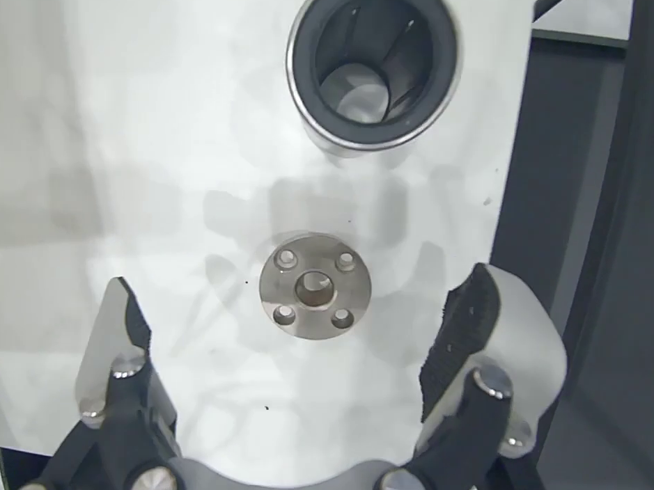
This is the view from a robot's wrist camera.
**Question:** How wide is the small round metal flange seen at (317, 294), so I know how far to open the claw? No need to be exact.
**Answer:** ~6 cm

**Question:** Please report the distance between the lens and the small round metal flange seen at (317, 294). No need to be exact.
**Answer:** ~18 cm

